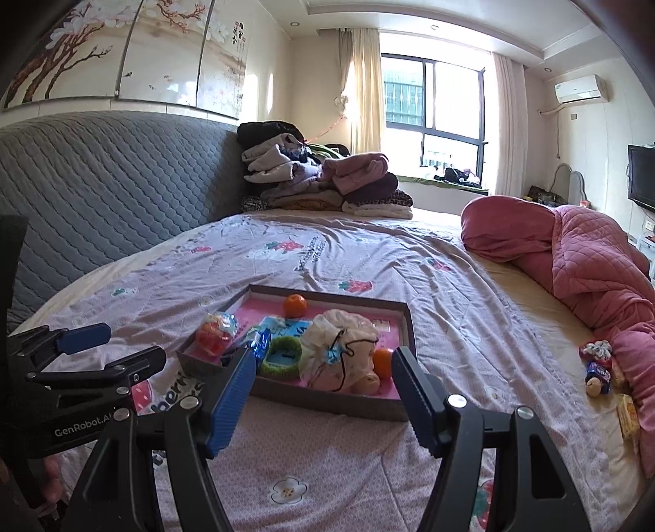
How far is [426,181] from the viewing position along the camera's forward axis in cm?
257.2

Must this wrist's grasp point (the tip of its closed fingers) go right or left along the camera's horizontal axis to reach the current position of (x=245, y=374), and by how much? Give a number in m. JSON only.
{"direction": "left", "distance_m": 0.036}

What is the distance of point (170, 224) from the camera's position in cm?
89.0

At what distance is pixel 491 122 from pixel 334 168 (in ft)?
9.563

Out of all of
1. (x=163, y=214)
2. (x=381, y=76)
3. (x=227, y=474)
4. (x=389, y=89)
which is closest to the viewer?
(x=227, y=474)

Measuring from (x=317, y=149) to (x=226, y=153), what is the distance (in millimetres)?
819

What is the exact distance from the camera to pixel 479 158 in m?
2.759

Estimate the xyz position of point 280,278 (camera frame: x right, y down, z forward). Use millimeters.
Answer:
(-101, -19, 566)

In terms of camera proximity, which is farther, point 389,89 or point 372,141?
point 389,89

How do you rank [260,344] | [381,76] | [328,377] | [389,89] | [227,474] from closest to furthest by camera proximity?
1. [227,474]
2. [328,377]
3. [260,344]
4. [381,76]
5. [389,89]

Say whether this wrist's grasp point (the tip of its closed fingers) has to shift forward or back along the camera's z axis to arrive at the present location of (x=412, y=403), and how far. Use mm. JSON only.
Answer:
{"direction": "back", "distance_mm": 44}

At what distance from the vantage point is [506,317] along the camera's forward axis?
1.294 feet

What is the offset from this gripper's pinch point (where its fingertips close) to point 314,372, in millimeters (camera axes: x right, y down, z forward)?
(-13, 59, 139)

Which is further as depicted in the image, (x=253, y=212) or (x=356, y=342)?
(x=253, y=212)

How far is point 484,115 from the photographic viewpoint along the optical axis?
242.6cm

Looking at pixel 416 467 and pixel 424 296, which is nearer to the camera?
pixel 416 467

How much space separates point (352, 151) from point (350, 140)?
137 mm

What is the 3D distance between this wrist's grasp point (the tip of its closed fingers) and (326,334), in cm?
13.5

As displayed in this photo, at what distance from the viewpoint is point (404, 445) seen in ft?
0.684

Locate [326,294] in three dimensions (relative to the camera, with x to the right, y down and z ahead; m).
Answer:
(0.002, 0.015, 0.455)

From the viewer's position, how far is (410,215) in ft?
4.180

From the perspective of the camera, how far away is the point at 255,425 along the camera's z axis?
229 mm

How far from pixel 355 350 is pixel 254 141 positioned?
1.541 meters

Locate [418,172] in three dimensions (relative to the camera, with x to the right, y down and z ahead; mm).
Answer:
(1168, -1419, 2763)

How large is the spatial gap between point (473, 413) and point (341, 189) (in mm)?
1279

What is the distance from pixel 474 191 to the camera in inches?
96.71

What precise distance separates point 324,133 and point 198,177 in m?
1.941
